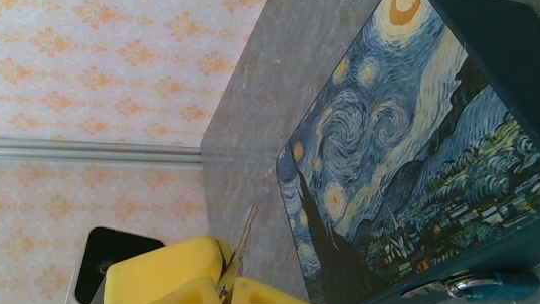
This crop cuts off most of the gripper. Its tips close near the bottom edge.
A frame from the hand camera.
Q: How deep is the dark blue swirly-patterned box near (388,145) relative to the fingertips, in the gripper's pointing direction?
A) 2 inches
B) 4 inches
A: B
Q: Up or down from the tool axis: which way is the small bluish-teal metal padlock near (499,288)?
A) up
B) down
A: B
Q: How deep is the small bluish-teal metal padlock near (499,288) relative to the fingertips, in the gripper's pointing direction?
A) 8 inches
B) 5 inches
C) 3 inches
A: C
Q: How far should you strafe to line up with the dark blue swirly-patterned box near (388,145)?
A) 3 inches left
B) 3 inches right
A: B
